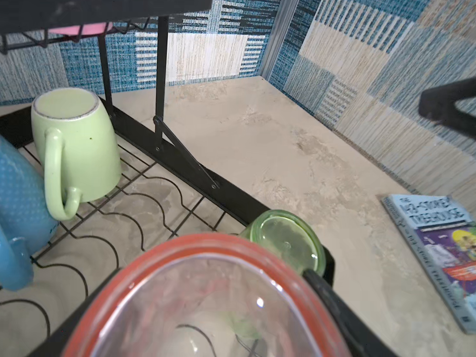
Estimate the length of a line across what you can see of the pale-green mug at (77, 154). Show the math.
Actual span ~ 11.8 cm
Edge pixels: (64, 88), (87, 201)
Span in the image = sqrt((87 - 64)**2 + (201 - 88)**2) = 115 px
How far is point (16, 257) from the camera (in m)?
0.163
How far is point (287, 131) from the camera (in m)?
0.515
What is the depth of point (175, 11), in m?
0.127
